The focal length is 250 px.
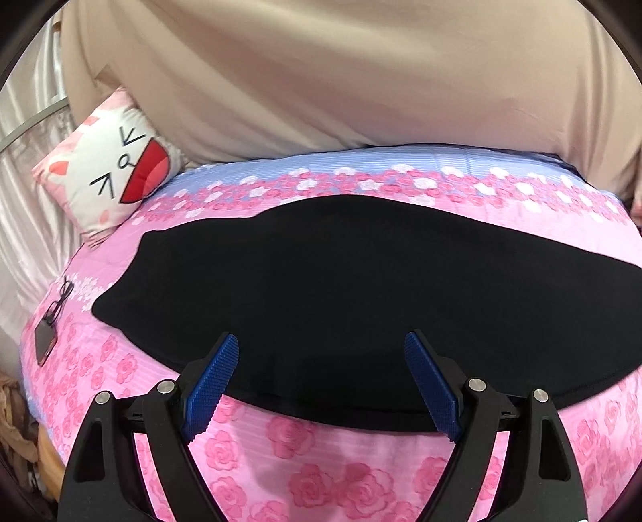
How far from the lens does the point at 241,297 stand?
0.696ft

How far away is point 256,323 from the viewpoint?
7.57 inches

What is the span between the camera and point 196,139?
1.637 ft

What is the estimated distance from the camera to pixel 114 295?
0.814ft

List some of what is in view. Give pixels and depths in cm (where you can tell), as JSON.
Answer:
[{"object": "beige curtain", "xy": [341, 80], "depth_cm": 31.2}, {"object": "cartoon-face pillow", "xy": [112, 177]}, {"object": "phone", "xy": [42, 341]}, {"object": "pink rose-print bedsheet", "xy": [313, 462], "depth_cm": 12.5}, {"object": "black pants", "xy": [341, 289], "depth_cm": 20.1}]

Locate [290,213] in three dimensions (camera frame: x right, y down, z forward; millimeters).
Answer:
(-36, -61, 277)

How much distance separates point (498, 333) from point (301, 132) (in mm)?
476

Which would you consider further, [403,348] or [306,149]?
[306,149]

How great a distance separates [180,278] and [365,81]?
38.4cm

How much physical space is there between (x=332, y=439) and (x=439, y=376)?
101mm

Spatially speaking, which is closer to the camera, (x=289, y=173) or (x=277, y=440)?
(x=277, y=440)

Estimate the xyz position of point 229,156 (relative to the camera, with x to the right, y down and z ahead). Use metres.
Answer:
(-0.232, -0.275, 0.542)

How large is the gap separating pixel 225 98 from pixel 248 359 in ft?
1.592

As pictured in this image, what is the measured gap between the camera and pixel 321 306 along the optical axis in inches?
7.62

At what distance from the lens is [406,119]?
1.185 feet

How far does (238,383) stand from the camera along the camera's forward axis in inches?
6.38

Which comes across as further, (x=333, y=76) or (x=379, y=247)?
(x=333, y=76)

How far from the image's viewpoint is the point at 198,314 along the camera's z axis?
0.680 feet
